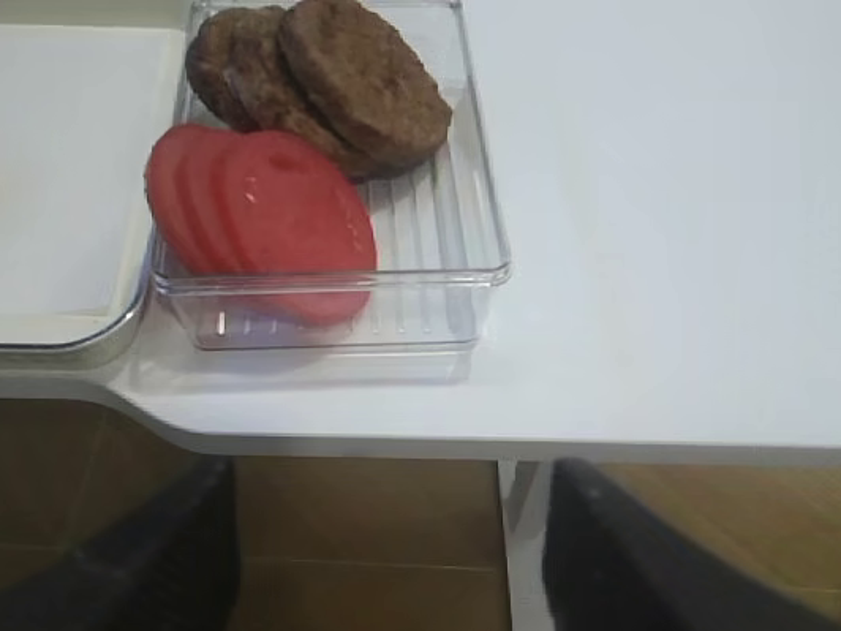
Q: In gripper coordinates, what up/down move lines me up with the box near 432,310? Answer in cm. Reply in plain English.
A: The TCP, moving up or down in the tool frame to center on the box near 432,310, needs to go 3.8 cm down.
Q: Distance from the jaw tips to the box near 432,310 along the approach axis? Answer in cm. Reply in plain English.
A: The gripper's remaining advance to be level with the box near 432,310 is 21.6 cm.
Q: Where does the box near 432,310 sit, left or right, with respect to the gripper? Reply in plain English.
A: The box near 432,310 is positioned to the gripper's right.
